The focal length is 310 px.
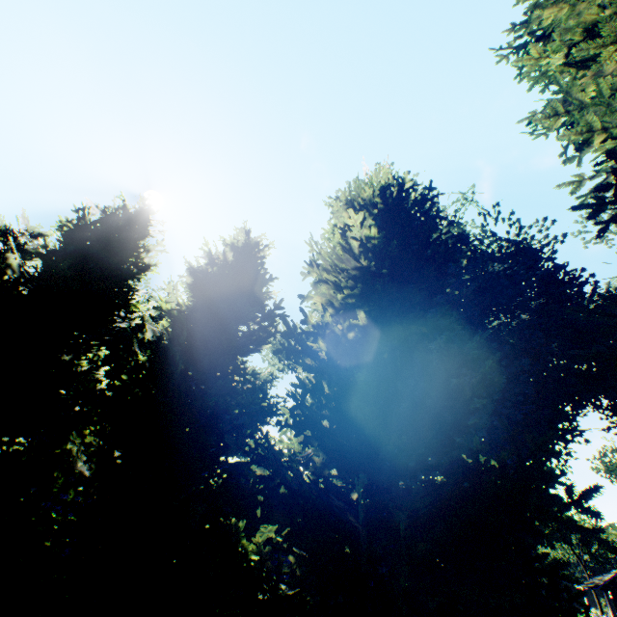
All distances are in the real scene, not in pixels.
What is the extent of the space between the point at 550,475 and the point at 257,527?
12120 millimetres

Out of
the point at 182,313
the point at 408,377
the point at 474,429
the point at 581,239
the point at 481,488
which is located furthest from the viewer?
the point at 581,239

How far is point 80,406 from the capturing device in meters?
7.25

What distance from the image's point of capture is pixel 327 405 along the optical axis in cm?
668

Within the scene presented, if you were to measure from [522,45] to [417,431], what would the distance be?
15.1 m

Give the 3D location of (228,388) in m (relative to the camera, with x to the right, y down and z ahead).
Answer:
(-1.88, 1.85, 7.19)

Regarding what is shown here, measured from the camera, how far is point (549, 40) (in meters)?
11.1

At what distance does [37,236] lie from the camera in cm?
1316

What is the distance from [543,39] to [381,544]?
55.1 ft

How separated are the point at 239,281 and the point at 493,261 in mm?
18709

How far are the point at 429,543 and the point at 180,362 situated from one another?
585 cm

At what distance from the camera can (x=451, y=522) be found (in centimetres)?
504

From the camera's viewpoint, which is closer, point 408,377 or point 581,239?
point 408,377

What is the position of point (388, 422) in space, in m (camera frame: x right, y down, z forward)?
(1.55, 2.20, 5.95)

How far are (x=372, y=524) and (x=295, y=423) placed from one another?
267cm

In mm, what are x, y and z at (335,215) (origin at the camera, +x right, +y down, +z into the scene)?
(978, -3310, 10977)

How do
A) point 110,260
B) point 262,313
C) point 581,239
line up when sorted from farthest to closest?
point 581,239 > point 110,260 > point 262,313

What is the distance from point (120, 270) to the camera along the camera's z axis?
11180mm

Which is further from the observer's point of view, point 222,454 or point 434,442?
point 222,454

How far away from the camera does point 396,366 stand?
6.17m

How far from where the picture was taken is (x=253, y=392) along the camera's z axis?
110ft

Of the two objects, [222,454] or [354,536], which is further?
[222,454]

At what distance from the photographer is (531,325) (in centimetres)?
2002
